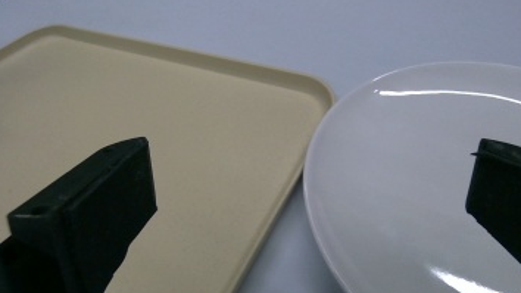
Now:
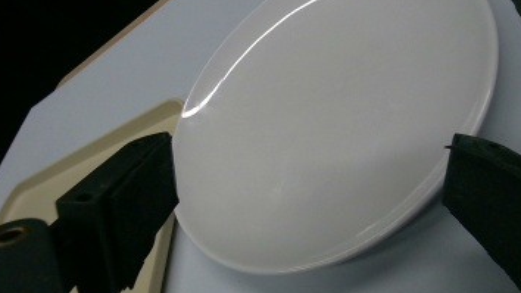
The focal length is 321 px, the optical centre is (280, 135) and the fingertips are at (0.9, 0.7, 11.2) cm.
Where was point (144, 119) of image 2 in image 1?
[267, 74]
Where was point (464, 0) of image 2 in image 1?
out of view
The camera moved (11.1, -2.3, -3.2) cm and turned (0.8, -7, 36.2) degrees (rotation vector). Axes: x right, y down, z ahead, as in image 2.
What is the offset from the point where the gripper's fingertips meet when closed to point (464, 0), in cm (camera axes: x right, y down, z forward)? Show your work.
In image 1: out of view, so can't triangulate
Depth by eye ≈ 14.8 cm
Right of the camera = (x - centre x) × depth / focal length = (464 - 280) × 14.8 / 321 = 8.5 cm
Down from the camera = (y - centre y) × depth / focal length = (0 - 135) × 14.8 / 321 = -6.2 cm
Offset = (right, down, depth) - fingertips = (8.5, -6.2, 14.8) - (0.9, 0.7, 11.2) = (7.6, -6.9, 3.6) cm
If I closed now, would that point be between the fingertips? no
